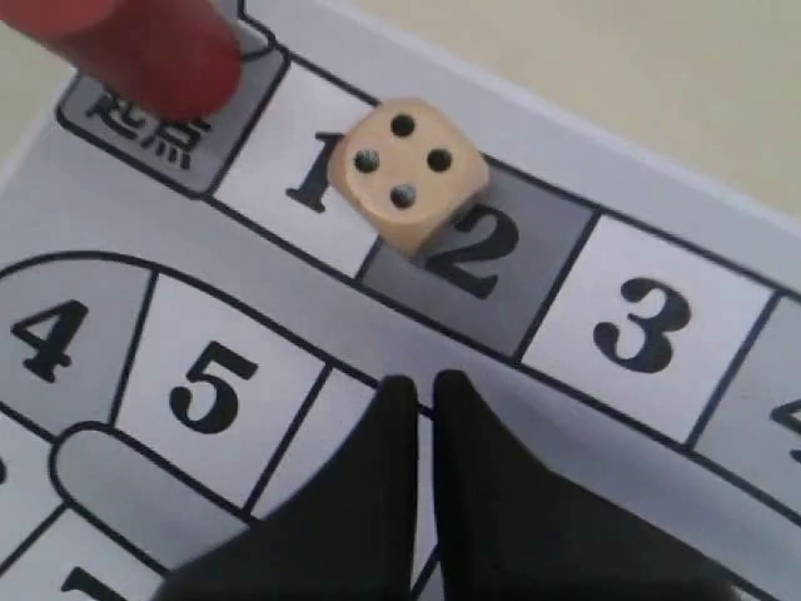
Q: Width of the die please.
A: 2.9 centimetres
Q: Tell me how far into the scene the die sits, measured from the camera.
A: 13.6 centimetres
